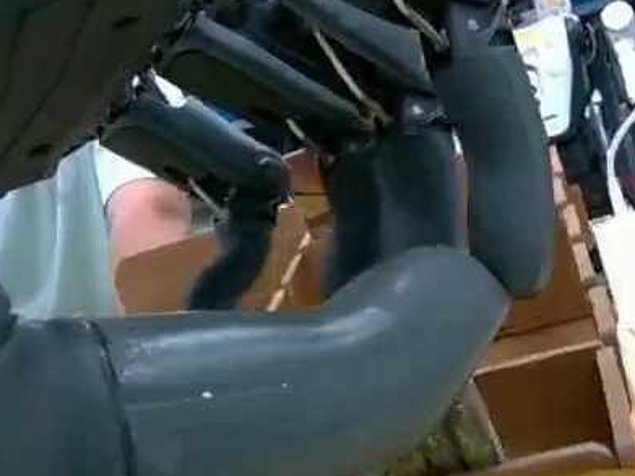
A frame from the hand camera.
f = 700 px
Please report the distance between the lens and the spot at pixel <539, 2>. No need to be exact. Tell me briefly.
It's roughly 7 feet from the lens.
Is the spot at pixel <567, 80> in front of the spot at pixel <163, 221>, as seen from the camera? Return a boolean.
False
Which is further into the scene, the spot at pixel <583, 161> or the spot at pixel <565, 415>? Tell me briefly.
I'd go with the spot at pixel <583, 161>.
